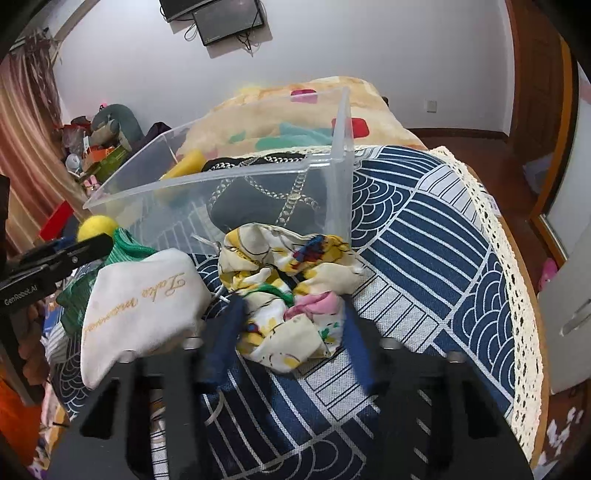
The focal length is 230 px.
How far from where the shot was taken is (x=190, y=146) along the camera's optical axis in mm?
288

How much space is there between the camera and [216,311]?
0.14 m

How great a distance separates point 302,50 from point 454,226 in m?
1.49

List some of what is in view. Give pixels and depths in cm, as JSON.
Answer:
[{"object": "crumpled floral fabric", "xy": [291, 292], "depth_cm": 11.4}, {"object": "white embroidered pouch", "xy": [143, 299], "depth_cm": 10.3}]

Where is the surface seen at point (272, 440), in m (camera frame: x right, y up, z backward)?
(-0.008, -0.095, -0.081)

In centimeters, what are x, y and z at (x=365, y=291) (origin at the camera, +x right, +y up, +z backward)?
(4.5, -2.7, -12.6)

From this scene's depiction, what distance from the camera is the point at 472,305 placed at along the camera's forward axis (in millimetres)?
92

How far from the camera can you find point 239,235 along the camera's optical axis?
0.408 feet

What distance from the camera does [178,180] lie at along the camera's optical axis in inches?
4.54

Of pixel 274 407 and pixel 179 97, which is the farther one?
pixel 179 97

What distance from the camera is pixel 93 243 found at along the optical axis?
0.13 metres

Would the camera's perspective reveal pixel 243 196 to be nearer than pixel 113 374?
No

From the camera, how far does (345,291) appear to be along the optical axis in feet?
0.36

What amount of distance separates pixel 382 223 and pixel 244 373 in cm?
13.4

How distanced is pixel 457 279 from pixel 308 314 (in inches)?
3.52

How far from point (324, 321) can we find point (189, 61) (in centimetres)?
169.5

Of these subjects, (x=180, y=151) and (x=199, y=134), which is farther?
(x=180, y=151)

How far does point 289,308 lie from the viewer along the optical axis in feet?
0.35
